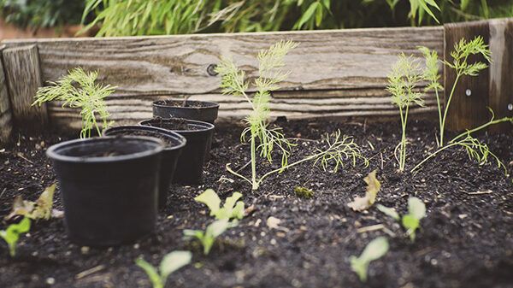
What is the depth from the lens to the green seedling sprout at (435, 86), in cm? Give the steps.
Edges: (479, 36), (439, 145)
Physical size across the view ~ 16.7 cm
Size in pixels = sqrt((479 - 439)**2 + (145 - 36)**2) = 116 px
Focal length ~ 770 px
Distance from the camera = focal length * physical size / size in pixels = 770 * 16.7 / 116 = 110.9 cm
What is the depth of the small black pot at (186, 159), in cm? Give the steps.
Edges: (139, 124), (212, 124)
Physical size across the view ~ 9.2 cm
Size in pixels = 212 - 139 = 73 px
Distance from the camera = focal length * physical size / size in pixels = 770 * 9.2 / 73 = 97.0 cm
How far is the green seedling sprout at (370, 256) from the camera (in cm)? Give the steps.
Edges: (384, 236), (356, 273)
Physical size across the view ~ 4.1 cm
Size in pixels = sqrt((384 - 356)**2 + (273 - 236)**2) = 46 px
Distance from the camera = focal length * physical size / size in pixels = 770 * 4.1 / 46 = 68.6 cm
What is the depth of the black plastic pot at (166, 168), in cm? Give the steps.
Edges: (108, 128), (166, 203)
Physical size across the view ~ 10.8 cm
Size in pixels = sqrt((166 - 108)**2 + (203 - 128)**2) = 95 px
Distance from the camera = focal length * physical size / size in pixels = 770 * 10.8 / 95 = 87.5 cm
